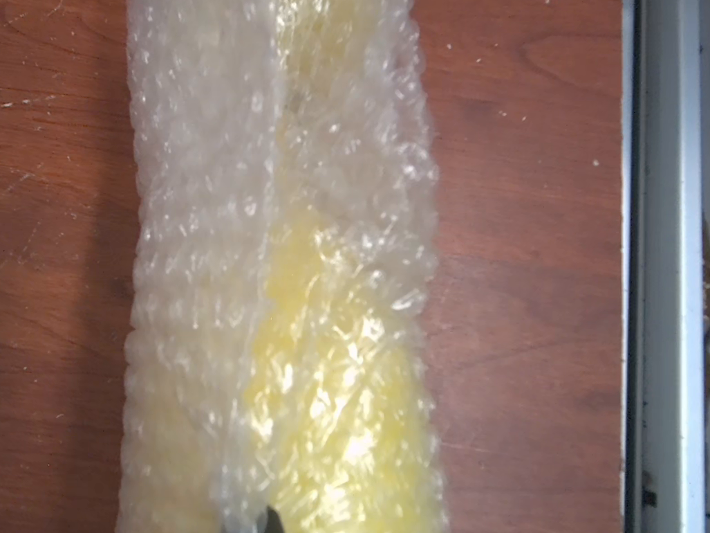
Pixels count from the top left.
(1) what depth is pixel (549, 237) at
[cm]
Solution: 21.2
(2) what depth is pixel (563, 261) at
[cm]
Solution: 21.2
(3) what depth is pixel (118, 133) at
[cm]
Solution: 17.7
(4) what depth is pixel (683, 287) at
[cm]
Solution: 22.3
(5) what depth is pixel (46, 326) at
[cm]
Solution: 16.0
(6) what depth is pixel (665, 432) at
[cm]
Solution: 21.6
